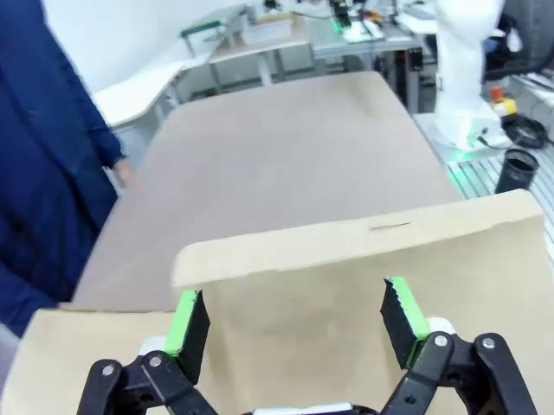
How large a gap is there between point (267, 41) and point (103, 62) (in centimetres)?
128.6

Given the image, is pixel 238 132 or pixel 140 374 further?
pixel 238 132

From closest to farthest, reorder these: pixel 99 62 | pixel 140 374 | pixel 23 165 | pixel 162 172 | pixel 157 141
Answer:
1. pixel 140 374
2. pixel 23 165
3. pixel 162 172
4. pixel 157 141
5. pixel 99 62

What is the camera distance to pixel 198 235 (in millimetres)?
452

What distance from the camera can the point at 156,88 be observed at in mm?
1128

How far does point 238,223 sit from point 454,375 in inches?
15.29

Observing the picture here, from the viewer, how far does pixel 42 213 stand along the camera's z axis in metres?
0.399

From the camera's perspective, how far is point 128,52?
86.77 inches

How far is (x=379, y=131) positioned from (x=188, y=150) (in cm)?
39.3

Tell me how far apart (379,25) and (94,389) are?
2119mm

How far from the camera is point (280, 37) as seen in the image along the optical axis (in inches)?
65.62

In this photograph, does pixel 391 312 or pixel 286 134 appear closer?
pixel 391 312

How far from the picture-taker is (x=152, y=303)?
377 mm

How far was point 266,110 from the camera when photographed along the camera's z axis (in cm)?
70.6

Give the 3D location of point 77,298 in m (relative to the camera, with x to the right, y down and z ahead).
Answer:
(-0.308, 0.134, 0.406)

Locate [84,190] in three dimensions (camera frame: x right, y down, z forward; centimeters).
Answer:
(-34.0, -3.8, 48.4)

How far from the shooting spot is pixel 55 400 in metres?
0.200

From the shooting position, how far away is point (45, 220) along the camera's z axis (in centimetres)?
40.4

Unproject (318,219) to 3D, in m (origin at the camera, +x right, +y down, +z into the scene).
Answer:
(0.058, 0.010, 0.428)

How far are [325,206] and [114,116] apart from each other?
0.917 meters

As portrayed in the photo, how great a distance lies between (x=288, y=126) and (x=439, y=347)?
1.932ft

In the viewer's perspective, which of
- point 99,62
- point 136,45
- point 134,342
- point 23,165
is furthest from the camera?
point 136,45

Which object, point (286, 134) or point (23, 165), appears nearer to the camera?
point (23, 165)
